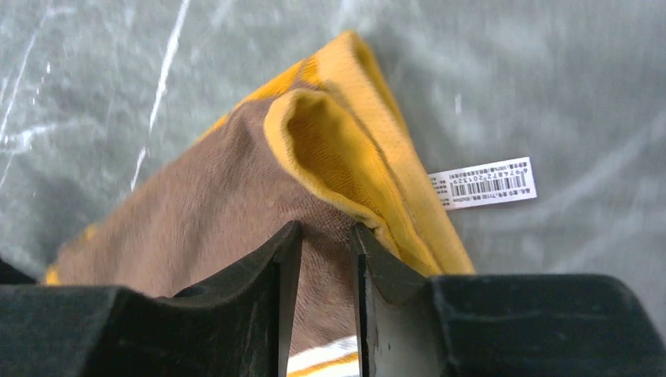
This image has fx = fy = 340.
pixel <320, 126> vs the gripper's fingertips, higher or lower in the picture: higher
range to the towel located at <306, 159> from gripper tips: 1.3 inches
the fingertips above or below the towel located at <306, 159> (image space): below
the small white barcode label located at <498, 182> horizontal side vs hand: right
